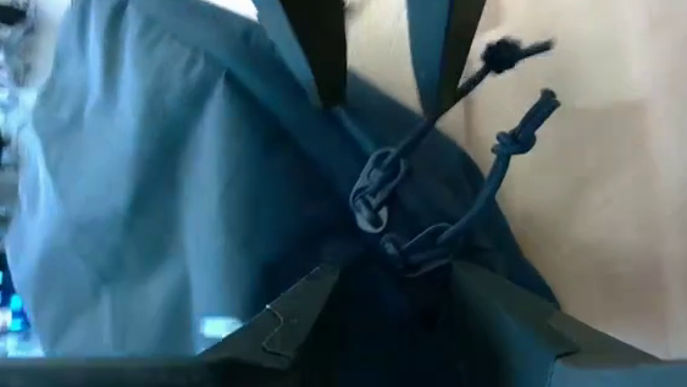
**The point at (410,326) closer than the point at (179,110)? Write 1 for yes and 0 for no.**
1

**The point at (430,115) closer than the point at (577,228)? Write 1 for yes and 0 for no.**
1

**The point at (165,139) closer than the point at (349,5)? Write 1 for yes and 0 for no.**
1

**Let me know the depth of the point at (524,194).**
15.7 centimetres

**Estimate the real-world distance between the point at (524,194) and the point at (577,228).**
2.4 centimetres

